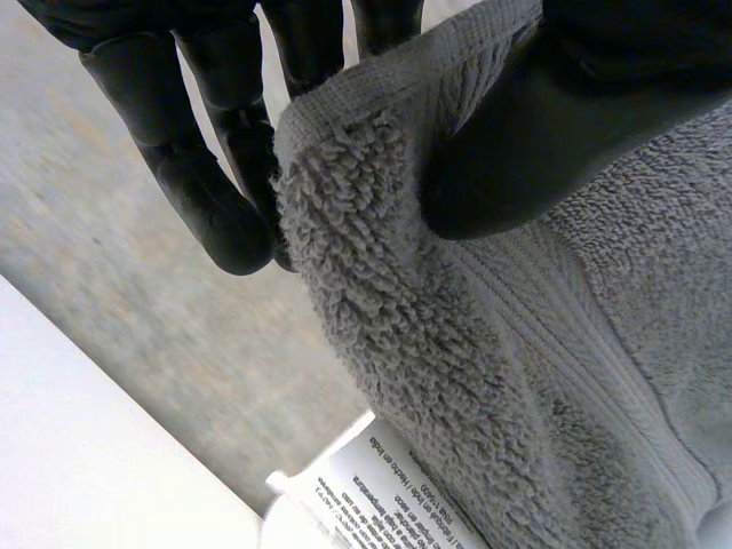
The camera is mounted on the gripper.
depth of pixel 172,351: 0.67 m.
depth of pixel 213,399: 0.68 m.
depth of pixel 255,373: 0.69 m.
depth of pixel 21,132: 0.60 m.
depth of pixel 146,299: 0.65 m.
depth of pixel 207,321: 0.67 m.
